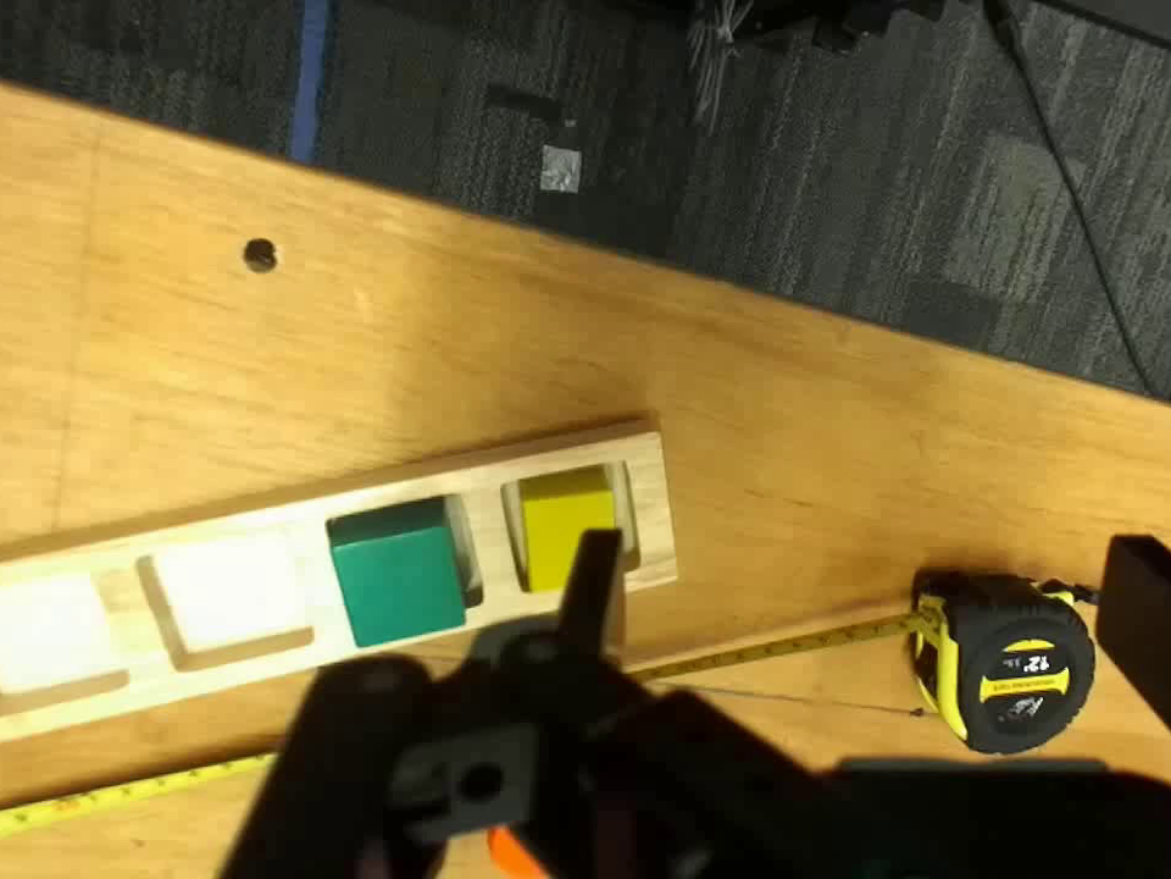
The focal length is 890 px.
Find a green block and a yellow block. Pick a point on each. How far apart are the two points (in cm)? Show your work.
Green block: pixel (401, 580), depth ≈ 25.6 cm
Yellow block: pixel (555, 526), depth ≈ 26.9 cm
Offset in the image plane ≈ 4.4 cm
Depth offset = 26.9 − 25.6 = 1.3 cm
Distance = √(offset in the image plane² + depth offset²) = √(4.4² + 1.3²) = 4.6 cm
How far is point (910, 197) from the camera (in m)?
1.182
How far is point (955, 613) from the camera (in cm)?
31.7
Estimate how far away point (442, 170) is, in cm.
103.1
